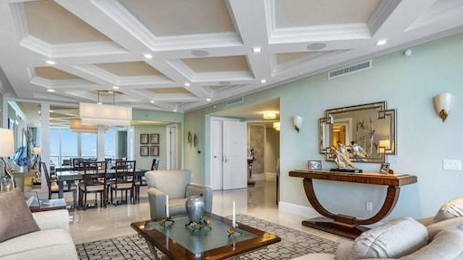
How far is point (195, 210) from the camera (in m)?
2.426
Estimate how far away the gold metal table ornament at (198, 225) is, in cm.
248.4
